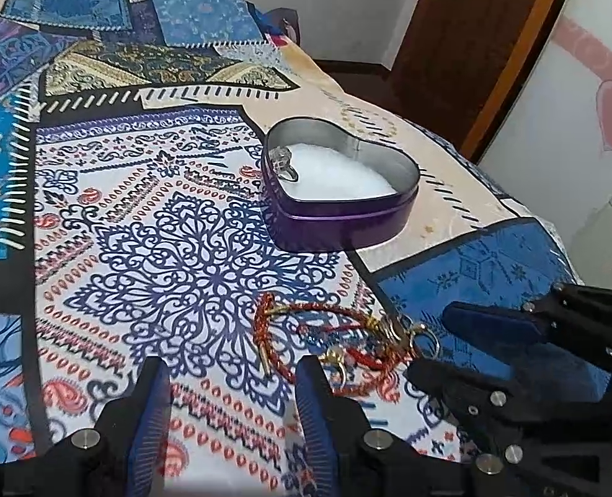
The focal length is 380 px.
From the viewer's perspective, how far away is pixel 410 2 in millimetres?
1822

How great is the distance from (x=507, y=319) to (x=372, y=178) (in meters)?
0.125

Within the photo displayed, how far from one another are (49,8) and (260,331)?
0.740m

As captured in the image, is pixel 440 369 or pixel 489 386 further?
pixel 440 369

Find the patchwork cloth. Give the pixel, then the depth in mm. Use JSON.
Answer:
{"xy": [170, 218], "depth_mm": 208}

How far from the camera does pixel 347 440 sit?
81mm

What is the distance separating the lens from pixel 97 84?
263 mm

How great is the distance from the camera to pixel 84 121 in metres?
0.240

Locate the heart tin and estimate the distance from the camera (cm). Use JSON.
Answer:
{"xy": [345, 225], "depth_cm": 20.4}

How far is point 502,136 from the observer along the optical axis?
1.141 meters

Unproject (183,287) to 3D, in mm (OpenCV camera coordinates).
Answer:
(-60, 19, 179)

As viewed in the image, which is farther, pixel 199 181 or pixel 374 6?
pixel 374 6

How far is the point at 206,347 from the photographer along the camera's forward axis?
0.157 metres

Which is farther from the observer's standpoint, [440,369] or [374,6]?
[374,6]

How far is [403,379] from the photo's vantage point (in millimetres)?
169

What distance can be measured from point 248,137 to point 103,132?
11.0 centimetres

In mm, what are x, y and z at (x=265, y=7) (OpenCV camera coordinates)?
(-131, -1086, 1463)

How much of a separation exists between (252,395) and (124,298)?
0.074 meters

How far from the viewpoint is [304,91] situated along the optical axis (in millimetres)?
359
